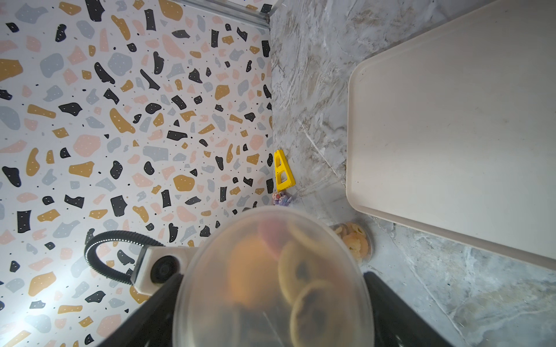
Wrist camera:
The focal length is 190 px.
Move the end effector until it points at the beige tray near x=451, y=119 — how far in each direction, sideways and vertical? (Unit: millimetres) 239 right, 30 up
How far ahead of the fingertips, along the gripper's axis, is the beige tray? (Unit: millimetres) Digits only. 204
